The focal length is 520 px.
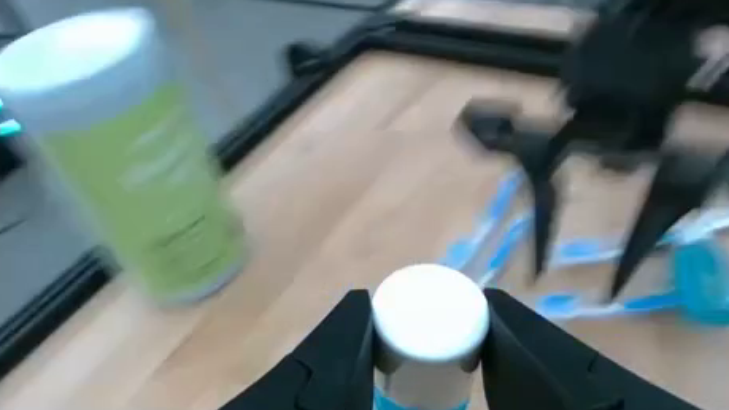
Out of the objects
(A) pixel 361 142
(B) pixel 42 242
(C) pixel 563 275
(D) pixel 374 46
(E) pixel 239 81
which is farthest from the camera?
(E) pixel 239 81

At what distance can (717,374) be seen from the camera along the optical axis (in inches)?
12.83

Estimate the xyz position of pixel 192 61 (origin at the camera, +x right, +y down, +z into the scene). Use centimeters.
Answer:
(-91.6, -76.7, 278.2)

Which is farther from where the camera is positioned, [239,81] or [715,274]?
[239,81]

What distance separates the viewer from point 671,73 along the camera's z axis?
25.0 centimetres

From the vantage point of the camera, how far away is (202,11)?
3279 mm

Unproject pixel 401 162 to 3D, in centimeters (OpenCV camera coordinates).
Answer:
(3.8, -4.3, 53.4)

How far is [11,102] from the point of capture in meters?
0.303

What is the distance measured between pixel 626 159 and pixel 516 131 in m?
0.063

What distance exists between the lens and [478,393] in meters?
0.343

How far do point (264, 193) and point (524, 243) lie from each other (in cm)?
26.4

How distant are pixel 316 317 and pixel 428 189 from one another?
16.8cm

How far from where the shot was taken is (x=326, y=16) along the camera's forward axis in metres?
2.922

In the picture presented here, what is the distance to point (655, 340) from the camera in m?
0.350

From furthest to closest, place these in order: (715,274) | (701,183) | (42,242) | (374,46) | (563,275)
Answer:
(42,242)
(374,46)
(563,275)
(715,274)
(701,183)

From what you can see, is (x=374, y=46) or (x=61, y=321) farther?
(x=374, y=46)

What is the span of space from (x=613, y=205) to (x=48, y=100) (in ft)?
1.410

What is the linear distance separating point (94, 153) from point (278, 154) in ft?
0.875

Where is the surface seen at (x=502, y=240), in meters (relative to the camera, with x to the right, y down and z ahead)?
(0.117, 0.030, 0.434)

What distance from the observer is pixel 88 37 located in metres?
0.328

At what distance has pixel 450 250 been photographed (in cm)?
43.8

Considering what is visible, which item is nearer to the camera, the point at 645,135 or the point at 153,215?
the point at 645,135

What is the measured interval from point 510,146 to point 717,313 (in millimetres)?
182
